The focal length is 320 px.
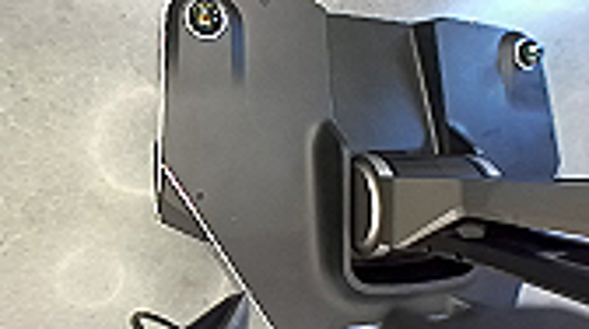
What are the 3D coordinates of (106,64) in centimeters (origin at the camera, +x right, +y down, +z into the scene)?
(-38.8, -20.8, 65.8)

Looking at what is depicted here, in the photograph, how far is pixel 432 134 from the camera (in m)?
0.52

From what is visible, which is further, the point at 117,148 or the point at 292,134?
the point at 117,148

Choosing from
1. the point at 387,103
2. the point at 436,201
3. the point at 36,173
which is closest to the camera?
the point at 436,201

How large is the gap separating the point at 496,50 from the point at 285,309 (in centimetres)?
54.4

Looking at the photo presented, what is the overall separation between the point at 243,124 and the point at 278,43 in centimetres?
12.7

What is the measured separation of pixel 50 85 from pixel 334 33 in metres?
0.57

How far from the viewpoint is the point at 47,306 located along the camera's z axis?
638mm

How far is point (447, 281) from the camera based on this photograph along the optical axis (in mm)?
428

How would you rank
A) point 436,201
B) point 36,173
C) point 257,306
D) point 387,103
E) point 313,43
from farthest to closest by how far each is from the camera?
point 36,173 > point 387,103 > point 313,43 > point 257,306 > point 436,201

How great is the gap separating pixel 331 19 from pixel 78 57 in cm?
51.5

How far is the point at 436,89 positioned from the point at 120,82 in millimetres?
614

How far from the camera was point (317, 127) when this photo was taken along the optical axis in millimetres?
429

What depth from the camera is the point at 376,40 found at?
544 millimetres

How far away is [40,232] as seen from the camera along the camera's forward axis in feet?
2.08

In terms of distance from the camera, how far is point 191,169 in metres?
0.39

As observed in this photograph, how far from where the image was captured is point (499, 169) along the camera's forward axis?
1.691ft

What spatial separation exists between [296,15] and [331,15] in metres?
0.10

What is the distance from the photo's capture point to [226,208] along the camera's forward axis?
391 mm

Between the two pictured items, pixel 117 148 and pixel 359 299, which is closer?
pixel 359 299

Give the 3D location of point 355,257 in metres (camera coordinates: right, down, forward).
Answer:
(0.079, 0.120, 0.410)

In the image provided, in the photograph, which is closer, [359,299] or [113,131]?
[359,299]

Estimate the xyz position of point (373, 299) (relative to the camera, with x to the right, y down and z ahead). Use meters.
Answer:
(0.103, 0.176, 0.414)
